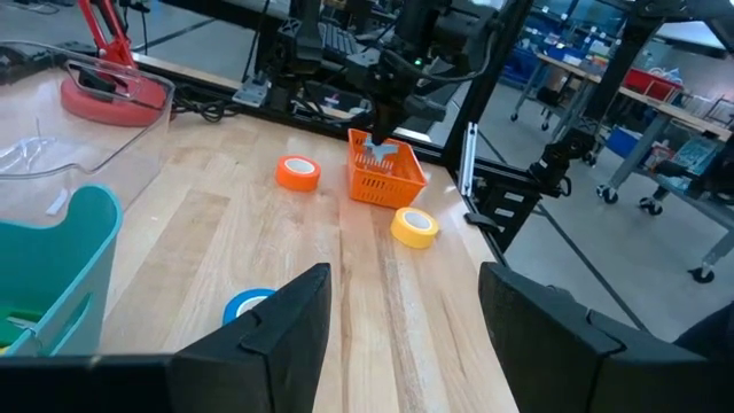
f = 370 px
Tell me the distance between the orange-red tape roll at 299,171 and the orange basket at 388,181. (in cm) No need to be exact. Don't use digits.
Twelve centimetres
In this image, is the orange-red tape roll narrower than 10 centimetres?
Yes
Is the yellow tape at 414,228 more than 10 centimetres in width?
No
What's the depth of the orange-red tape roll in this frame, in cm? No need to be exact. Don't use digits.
Fifty-one centimetres
